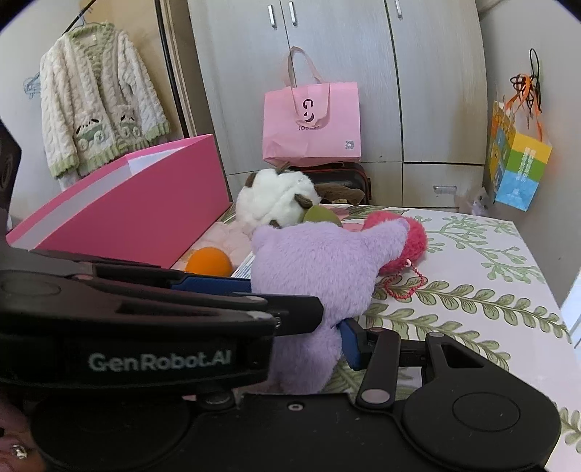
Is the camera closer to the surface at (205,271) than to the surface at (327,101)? Yes.
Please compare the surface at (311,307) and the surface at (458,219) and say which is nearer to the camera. surface at (311,307)
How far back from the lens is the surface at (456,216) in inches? 11.1
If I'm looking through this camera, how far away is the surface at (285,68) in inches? 29.9
